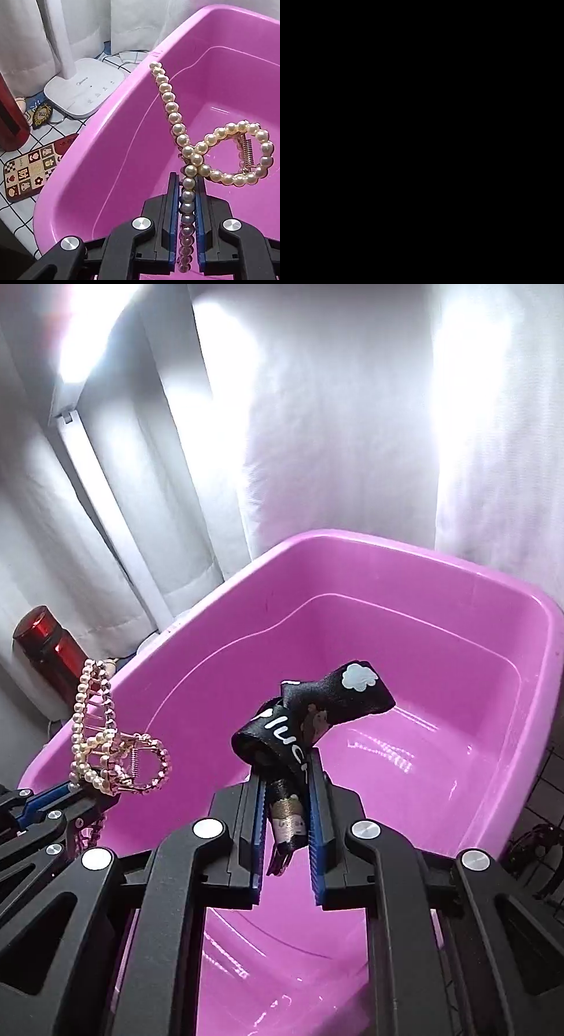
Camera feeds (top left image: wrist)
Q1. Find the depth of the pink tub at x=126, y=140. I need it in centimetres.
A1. 19.8 cm

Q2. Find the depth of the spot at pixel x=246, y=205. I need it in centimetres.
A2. 29.2 cm

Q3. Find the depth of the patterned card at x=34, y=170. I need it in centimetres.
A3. 34.9 cm

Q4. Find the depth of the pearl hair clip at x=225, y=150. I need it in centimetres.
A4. 32.5 cm

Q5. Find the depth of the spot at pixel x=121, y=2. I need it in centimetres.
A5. 38.5 cm

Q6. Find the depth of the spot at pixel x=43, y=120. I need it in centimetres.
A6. 40.9 cm

